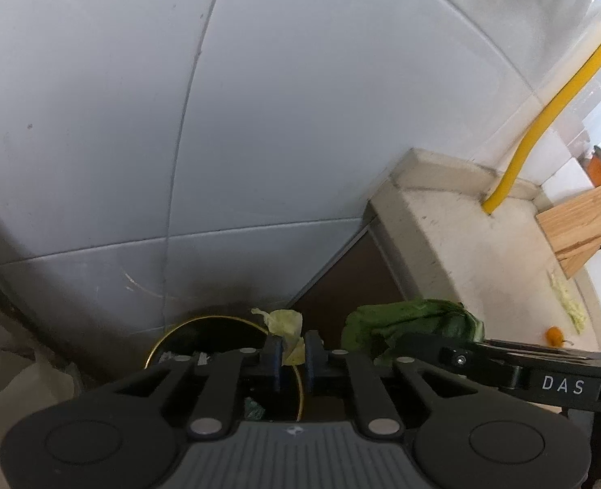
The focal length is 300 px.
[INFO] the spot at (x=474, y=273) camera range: 26.5 cm
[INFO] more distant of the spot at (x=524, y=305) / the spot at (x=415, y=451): the spot at (x=524, y=305)
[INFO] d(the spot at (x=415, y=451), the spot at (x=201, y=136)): 18.0 cm
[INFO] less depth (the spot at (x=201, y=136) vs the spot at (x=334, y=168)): the spot at (x=201, y=136)
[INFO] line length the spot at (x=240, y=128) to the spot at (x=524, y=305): 35.5 cm
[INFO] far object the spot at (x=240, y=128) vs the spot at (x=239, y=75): the spot at (x=240, y=128)
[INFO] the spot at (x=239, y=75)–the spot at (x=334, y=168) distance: 12.6 cm
